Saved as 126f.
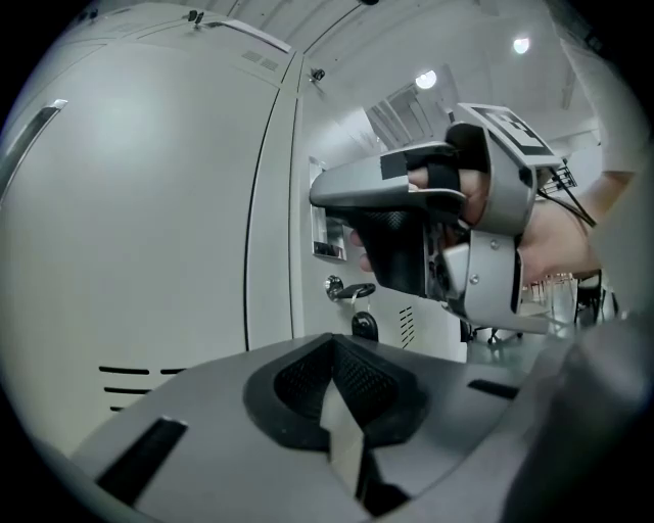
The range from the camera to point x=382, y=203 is 93mm.
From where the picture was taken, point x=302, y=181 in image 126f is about 135mm away.
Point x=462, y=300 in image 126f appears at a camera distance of 67mm.
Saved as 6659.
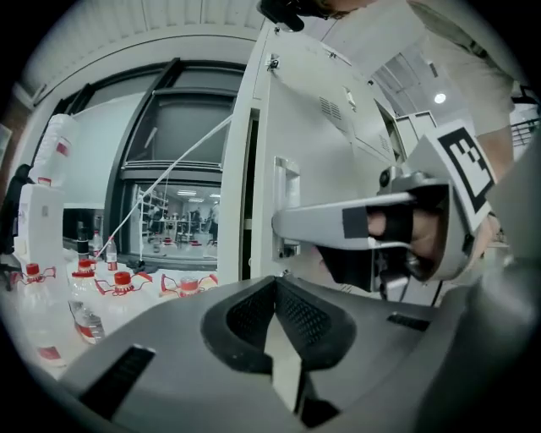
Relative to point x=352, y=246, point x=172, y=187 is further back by 755mm.
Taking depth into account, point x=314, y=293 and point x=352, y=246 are 42mm apart.
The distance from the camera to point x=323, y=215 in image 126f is 147mm.
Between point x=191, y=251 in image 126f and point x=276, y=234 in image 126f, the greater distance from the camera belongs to point x=276, y=234 in image 126f.
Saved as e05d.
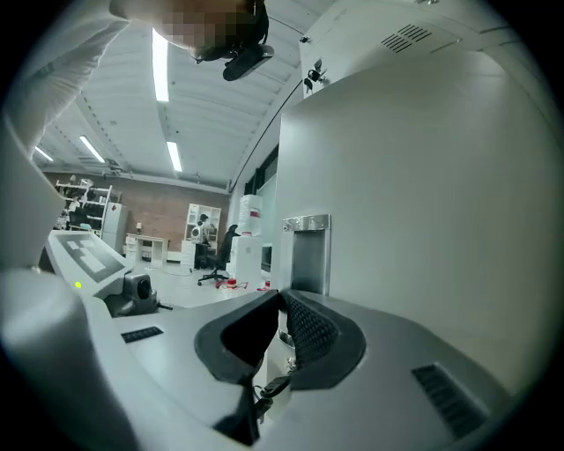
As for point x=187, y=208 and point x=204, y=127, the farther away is point x=187, y=208.
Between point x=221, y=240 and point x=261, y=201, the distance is 3058mm.
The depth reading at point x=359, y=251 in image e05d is 88mm.
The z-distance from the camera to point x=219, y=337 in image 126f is 68mm.
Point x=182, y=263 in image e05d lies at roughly 3127mm from the camera.
